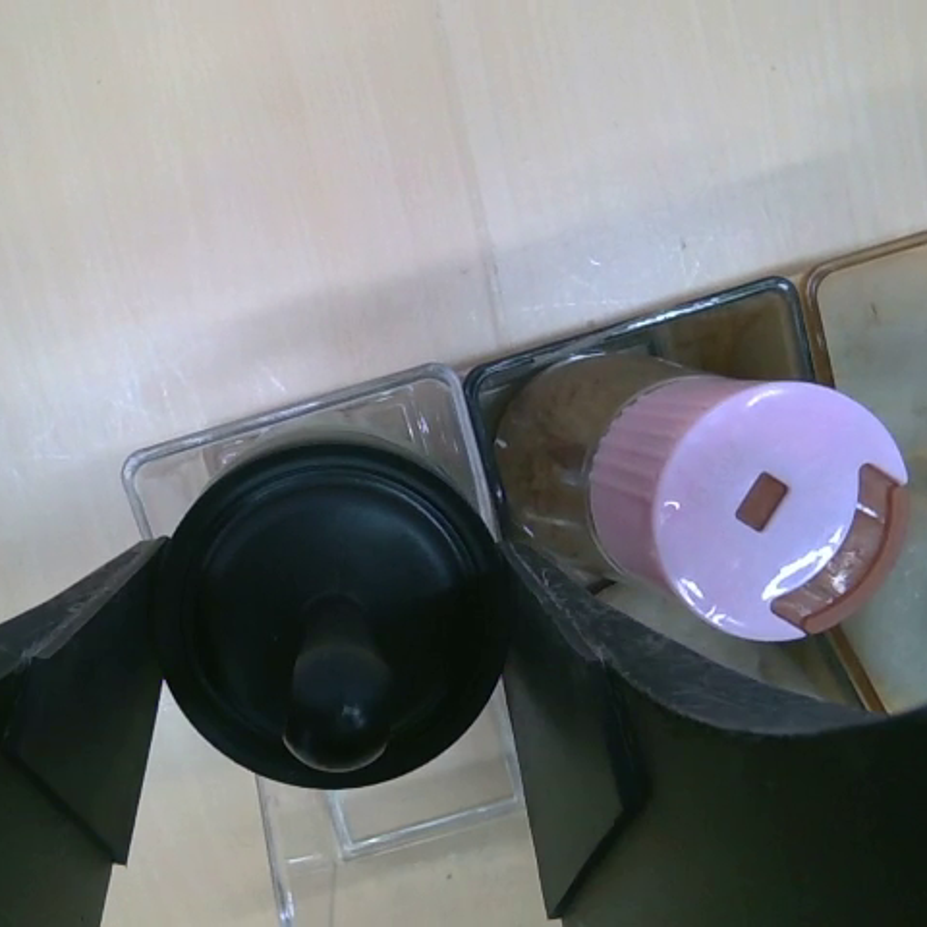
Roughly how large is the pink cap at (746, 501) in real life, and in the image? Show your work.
Physical size ≈ 4.5 cm
Edge pixels: (738, 635), (755, 382)
Size in pixels = √((755 - 738)² + (635 - 382)²) = 254 px
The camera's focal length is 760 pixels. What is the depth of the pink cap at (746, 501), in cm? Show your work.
Distance from the camera = focal length · physical size / size in pixels = 760 · 4.5 / 254 = 13.5 cm
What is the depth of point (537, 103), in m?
0.224
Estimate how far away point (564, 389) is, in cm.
19.1
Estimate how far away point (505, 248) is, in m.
0.230
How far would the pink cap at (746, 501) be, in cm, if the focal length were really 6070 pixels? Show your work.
Distance from the camera = focal length · physical size / size in pixels = 6070 · 4.5 / 254 = 107.5 cm
